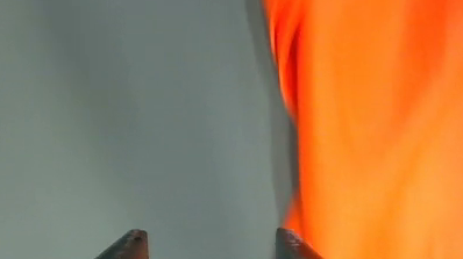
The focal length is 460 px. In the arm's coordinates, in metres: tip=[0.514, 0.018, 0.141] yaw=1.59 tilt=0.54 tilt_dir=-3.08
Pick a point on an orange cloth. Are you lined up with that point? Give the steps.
Orange cloth: pixel (422, 16)
Going straight down, the gripper lands at: (218, 148)
Error right in the image ≈ 0.102 m
Error up in the image ≈ 0.071 m
Image right, in the arm's axes = (cos(yaw), sin(yaw)) = (cos(1.59), sin(1.59)) = (-0.019, 1.000)
Image up, in the arm's axes = (-sin(yaw), cos(yaw)) = (-1.000, -0.019)
Move = error right · image right + error up · image up = 0.102 · (-0.019, 1.000) + 0.071 · (-1.000, -0.019) = (-0.073, 0.101) m
Target = tip + move = (0.514, 0.018) + (-0.073, 0.101) = (0.441, 0.119) m
Length of the move = √((-0.073)² + 0.101²) = 0.125 m
Lined up (within 0.02 m)? 0.125 ≥ 0.02, so no
